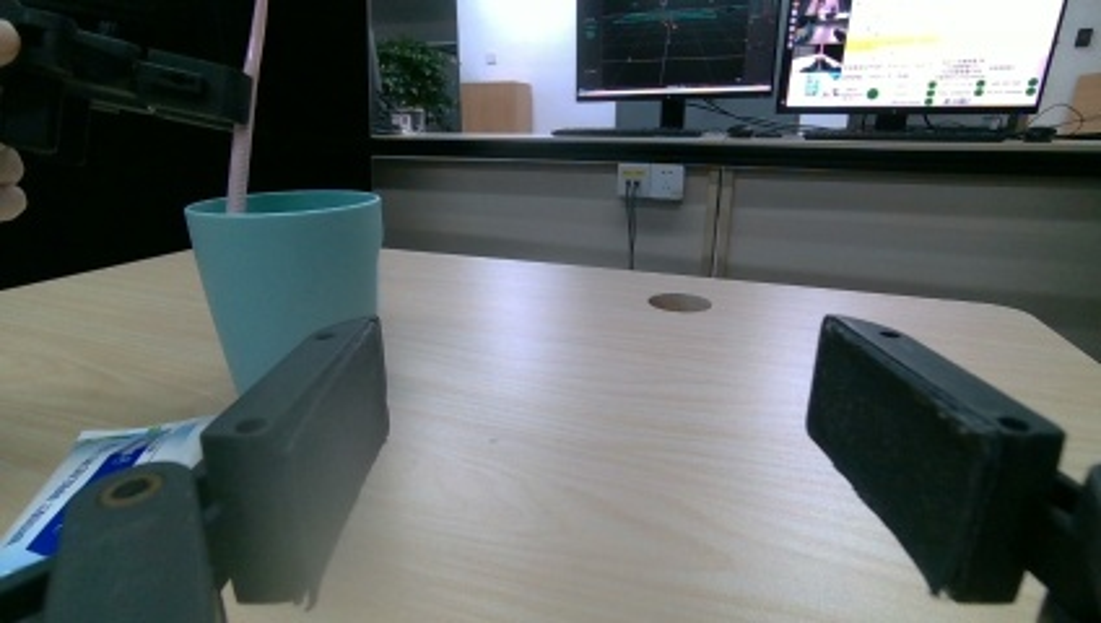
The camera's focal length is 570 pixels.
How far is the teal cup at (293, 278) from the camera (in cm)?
24.6
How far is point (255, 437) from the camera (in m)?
0.061
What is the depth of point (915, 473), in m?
0.073
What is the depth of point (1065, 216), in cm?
118.7
